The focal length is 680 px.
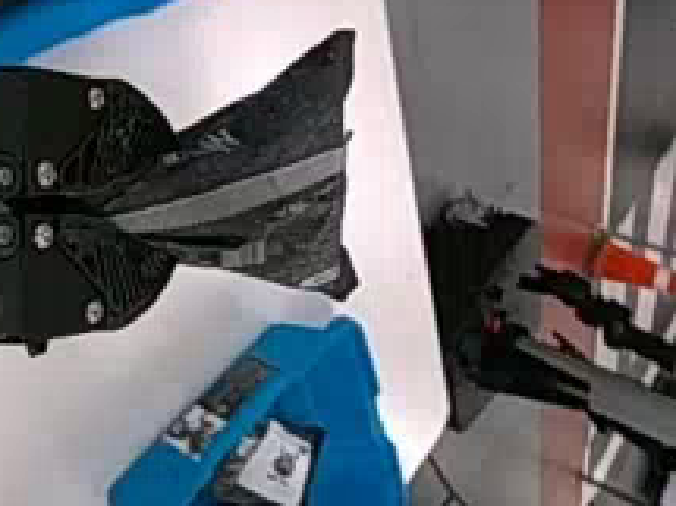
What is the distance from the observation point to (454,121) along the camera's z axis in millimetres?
2279

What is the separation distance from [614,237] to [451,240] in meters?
2.388

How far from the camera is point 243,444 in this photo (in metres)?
0.570

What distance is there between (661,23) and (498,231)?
2546 mm

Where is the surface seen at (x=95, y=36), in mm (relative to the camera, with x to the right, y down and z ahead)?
(-136, -123, 387)

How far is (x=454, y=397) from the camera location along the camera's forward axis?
2.056m

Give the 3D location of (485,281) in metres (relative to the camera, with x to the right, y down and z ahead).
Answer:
(0.442, 0.083, 2.008)

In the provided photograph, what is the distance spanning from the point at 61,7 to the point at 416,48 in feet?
5.826

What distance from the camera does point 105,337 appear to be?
1.521ft

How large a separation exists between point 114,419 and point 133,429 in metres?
0.021

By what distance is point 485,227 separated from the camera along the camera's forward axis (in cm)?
218.6

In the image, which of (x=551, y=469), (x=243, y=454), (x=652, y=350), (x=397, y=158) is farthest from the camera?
(x=551, y=469)

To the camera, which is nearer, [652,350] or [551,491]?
[652,350]

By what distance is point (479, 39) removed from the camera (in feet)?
7.340

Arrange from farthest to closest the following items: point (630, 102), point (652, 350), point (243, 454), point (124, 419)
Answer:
point (630, 102) → point (652, 350) → point (243, 454) → point (124, 419)

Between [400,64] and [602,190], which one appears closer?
[400,64]

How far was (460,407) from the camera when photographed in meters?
2.100

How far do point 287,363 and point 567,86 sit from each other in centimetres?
281.8

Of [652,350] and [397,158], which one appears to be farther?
[652,350]

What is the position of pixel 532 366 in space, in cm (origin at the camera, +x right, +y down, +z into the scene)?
(60.0, 34.6, 207.4)

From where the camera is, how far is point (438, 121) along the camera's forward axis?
219.2cm

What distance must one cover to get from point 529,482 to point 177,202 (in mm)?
4789

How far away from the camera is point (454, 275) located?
2055 millimetres
